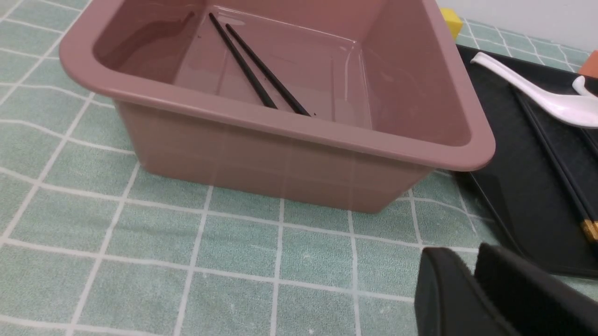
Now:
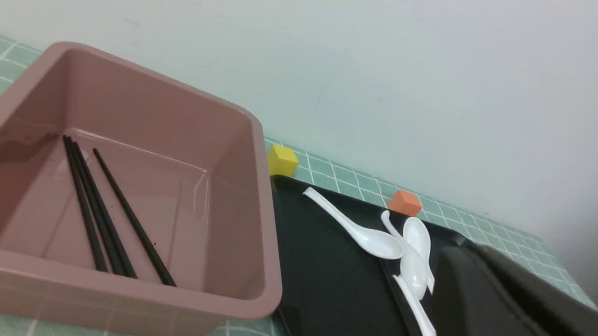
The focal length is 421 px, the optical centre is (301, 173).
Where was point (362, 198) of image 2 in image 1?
[544, 64]
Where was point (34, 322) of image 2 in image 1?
[210, 188]
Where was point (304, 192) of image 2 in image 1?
[473, 59]
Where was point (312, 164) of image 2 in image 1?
[475, 31]
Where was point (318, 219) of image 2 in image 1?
[495, 88]
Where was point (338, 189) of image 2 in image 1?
[512, 56]
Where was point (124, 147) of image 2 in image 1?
[266, 22]
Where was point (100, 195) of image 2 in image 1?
[251, 69]
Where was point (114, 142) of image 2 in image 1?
[255, 18]
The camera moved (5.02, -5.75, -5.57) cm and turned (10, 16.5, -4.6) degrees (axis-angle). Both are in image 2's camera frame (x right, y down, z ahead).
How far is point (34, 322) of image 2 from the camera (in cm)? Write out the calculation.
Same point in image 1: (210, 188)
Lens distortion: small
Corrected for the turn = (210, 188) rotated by (-10, -16.5, 4.6) degrees = (62, 256)
Disparity in y = 256 - 322 = -66 px
Pixels from centre = 256 - 173 = 83 px
Depth = (focal length * move down - pixels from centre * move ahead) / disparity = (421 * (-5.75) - 83 * (-5.57)) / (-66) = (-2420.75 - (-462.31)) / (-66) = -1958.44 / (-66) = 29.7 cm
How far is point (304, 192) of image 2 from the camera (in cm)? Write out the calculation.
Same point in image 1: (473, 59)
Lens distortion: small
Corrected for the turn = (473, 59) rotated by (-10, -16.5, 4.6) degrees = (345, 149)
Disparity in y = 149 - 192 = -43 px
Pixels from centre = 149 - 173 = -24 px
Depth = (focal length * move down - pixels from centre * move ahead) / disparity = (421 * (-5.75) - (-24) * (-5.57)) / (-43) = (-2420.75 - 133.68) / (-43) = -2554.43 / (-43) = 59.4 cm
